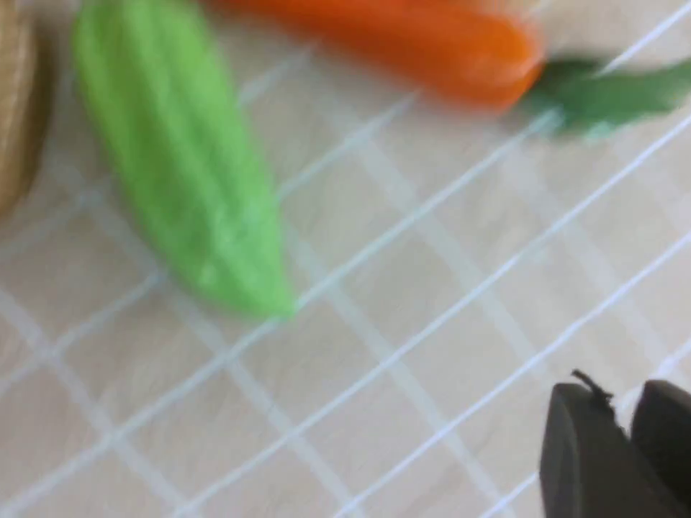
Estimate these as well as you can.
Prompt: What's the camera's distance to the spot at (586, 260), in mm?
Response: 270

Prompt: At which pixel can you see the light green gourd, and how far away, in mm?
Response: (183, 158), 208 millimetres

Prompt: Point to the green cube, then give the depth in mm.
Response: not in this picture

